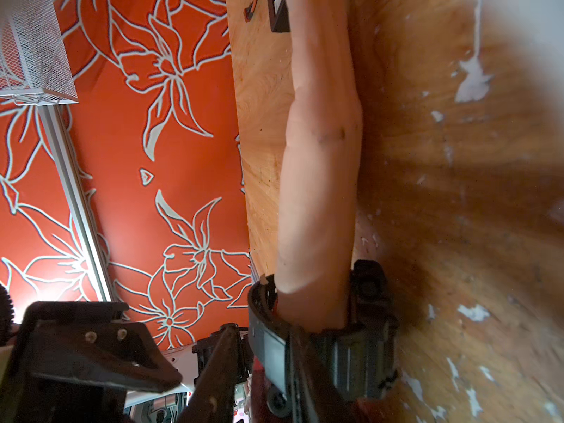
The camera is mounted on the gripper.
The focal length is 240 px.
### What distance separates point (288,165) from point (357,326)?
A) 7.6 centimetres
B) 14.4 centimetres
A

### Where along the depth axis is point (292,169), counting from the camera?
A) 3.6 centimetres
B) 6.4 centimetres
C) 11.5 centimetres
C

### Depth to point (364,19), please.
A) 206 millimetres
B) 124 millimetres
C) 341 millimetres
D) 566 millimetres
B

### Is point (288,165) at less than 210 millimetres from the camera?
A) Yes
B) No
A

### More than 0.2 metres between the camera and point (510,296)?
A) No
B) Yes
A

